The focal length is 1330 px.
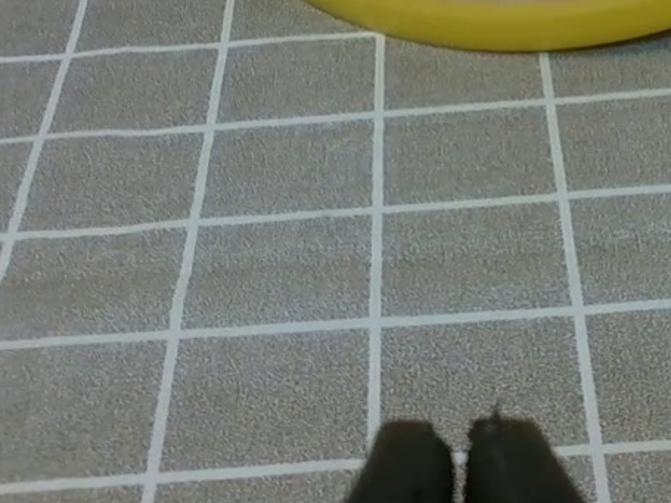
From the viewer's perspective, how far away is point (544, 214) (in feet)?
1.094

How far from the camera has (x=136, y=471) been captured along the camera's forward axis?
295 mm

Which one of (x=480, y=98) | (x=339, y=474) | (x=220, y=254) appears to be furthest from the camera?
(x=480, y=98)

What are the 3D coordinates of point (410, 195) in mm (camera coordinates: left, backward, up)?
(-20, -345, 15)

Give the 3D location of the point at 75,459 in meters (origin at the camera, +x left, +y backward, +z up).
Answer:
(0.056, -0.300, -0.045)

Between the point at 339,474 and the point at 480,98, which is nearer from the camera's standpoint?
the point at 339,474

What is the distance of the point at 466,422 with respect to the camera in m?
0.291

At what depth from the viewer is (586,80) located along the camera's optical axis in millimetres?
369

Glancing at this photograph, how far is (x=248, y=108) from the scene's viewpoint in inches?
14.94

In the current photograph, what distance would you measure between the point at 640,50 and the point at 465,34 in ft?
0.166

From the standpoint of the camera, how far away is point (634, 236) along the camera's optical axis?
0.325 m

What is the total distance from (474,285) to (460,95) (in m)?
0.074

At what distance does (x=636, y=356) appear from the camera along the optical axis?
29.8 centimetres

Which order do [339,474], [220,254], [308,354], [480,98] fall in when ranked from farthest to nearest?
[480,98], [220,254], [308,354], [339,474]

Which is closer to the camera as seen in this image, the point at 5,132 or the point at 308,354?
the point at 308,354

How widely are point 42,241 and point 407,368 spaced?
0.350 ft

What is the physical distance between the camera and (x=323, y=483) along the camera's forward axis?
0.286 meters

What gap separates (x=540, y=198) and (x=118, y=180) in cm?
11.4

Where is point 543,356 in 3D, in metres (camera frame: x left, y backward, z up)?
(-0.047, -0.302, -0.024)

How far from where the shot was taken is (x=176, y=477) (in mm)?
292

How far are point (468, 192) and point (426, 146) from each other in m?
0.022

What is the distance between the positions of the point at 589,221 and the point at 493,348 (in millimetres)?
47
